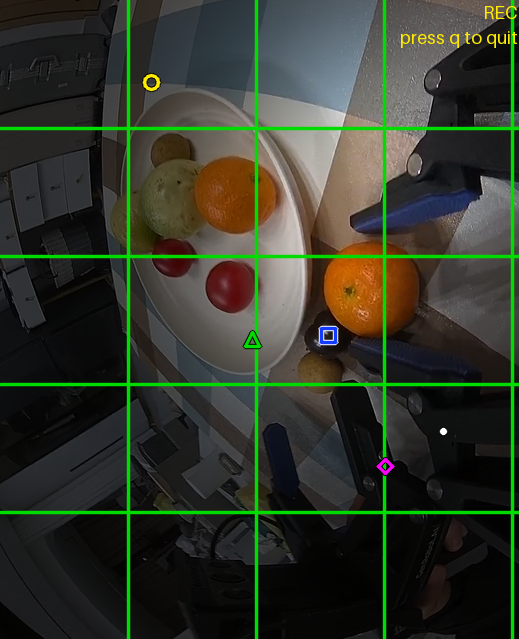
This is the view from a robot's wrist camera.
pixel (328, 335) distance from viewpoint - 149 millimeters
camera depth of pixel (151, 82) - 187 millimeters
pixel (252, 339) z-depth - 223 millimeters
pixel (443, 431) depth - 62 millimeters
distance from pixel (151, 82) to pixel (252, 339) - 244 millimeters
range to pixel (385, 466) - 108 millimeters
